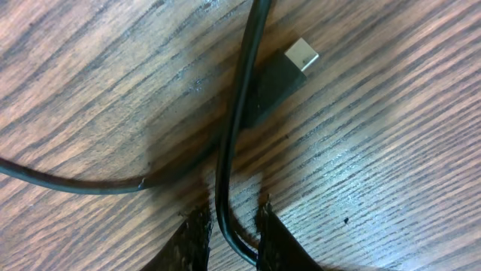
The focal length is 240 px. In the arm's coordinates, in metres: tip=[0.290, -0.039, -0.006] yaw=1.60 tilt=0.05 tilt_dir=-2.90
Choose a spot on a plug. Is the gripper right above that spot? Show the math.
Plug: at (279, 78)
Where the gripper would land: (237, 218)
Gap right in the picture ≈ 0.012 m
Gap up in the picture ≈ 0.056 m
Picture right, in the arm's axes = (cos(yaw), sin(yaw)) = (cos(1.60), sin(1.60)) = (-0.029, 1.000)
Picture up, in the arm's axes = (-sin(yaw), cos(yaw)) = (-1.000, -0.029)
Move = gap right × picture right + gap up × picture up = 0.012 × (-0.029, 1.000) + 0.056 × (-1.000, -0.029) = (-0.056, 0.010) m
Target = tip + move = (0.290, -0.039) + (-0.056, 0.010) = (0.234, -0.029) m
Distance to move = √((-0.056)² + 0.010²) = 0.057 m
Lined up (within 0.02 m)? 0.057 ≥ 0.02, so no
